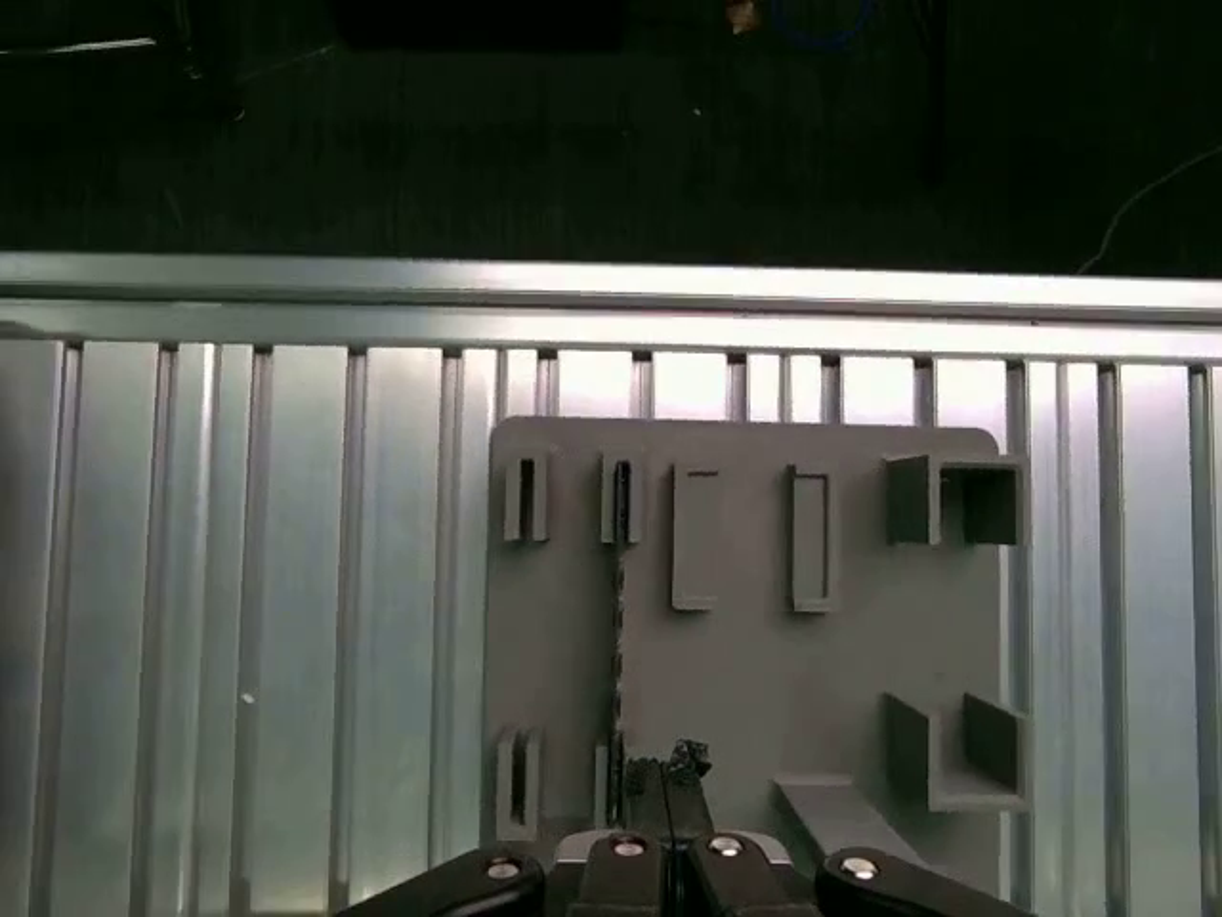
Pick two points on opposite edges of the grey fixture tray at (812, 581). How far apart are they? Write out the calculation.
Physical size ≈ 20.7 cm
Edges: (488, 645), (999, 659)
Apparent size = sqrt((999 - 488)^2 + (659 - 645)^2) = 511 px
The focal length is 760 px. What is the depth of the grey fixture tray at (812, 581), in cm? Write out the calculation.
Depth = focal length * physical size / apparent size = 760 * 20.7 / 511 = 30.8 cm
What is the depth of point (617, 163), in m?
1.142
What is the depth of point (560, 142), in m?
1.142
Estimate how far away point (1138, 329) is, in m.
0.322
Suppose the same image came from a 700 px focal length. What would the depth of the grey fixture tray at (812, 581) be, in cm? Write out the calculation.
Depth = focal length * physical size / apparent size = 700 * 20.7 / 511 = 28.4 cm
